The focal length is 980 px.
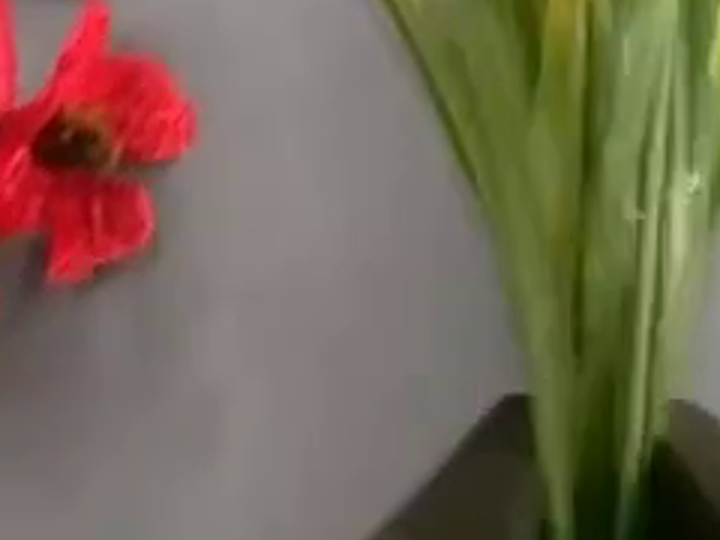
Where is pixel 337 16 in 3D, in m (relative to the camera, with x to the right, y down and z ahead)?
(-0.002, -0.027, 0.107)

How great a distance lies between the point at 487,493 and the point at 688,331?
0.03m

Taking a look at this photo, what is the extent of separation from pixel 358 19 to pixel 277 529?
0.176ft

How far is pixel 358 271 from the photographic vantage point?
0.10 metres

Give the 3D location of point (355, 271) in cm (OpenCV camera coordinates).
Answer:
(0.0, 0.0, 10.1)

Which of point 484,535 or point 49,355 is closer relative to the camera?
point 484,535

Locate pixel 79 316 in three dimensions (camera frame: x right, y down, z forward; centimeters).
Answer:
(-2.8, 0.5, 10.4)

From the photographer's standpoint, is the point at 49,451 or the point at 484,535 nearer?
the point at 484,535

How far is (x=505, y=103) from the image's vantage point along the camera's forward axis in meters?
0.10

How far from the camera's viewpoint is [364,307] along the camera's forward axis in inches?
3.93

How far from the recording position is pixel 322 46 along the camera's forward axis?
0.353ft

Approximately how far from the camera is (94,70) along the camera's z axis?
0.347ft

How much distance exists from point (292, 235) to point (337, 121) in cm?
1.3

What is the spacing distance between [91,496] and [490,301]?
43 millimetres

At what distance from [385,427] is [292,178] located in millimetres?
28

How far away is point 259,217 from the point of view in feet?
0.34

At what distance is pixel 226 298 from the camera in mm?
102

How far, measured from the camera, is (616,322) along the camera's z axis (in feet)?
0.29

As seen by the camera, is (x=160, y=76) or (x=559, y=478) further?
(x=160, y=76)

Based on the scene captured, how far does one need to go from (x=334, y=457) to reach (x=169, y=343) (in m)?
0.02

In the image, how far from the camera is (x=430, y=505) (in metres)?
0.08
